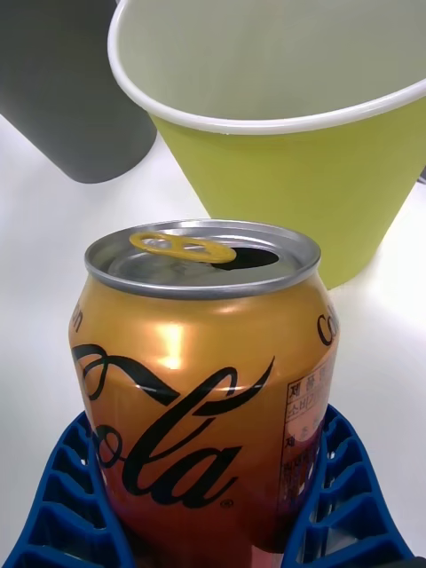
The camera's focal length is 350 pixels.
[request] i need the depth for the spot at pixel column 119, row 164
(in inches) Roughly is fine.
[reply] 18 inches
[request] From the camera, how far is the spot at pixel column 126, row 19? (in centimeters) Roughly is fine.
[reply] 21 centimeters
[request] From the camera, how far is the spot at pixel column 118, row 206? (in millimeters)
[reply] 459 millimeters
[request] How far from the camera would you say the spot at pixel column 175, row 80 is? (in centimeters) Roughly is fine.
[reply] 26 centimeters
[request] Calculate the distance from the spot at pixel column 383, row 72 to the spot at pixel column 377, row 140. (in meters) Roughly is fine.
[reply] 0.17 meters
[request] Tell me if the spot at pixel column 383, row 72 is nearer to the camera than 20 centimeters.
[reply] no
